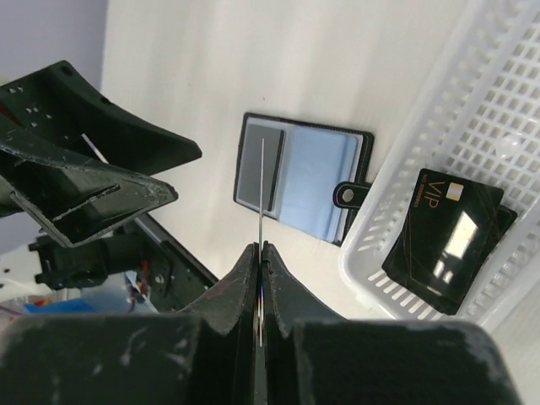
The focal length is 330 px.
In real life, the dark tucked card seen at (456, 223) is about 0.092m long.
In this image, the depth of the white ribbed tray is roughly 0.224m.
